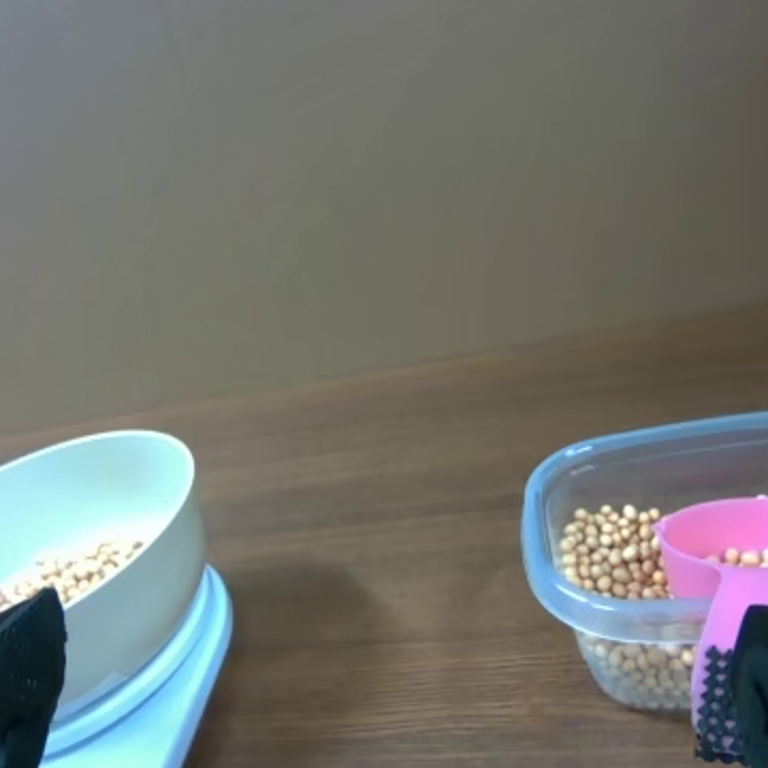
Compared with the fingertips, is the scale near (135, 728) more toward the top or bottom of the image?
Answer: The scale near (135, 728) is closer to the bottom edge than the fingertips.
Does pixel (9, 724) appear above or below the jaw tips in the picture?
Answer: Pixel (9, 724) appears below the jaw tips in the picture.
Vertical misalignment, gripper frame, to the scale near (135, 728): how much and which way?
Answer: Around 7.6 inches down, I think.
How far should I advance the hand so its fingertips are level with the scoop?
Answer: 6.9 inches ahead.
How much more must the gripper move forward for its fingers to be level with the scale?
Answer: 5.5 inches.
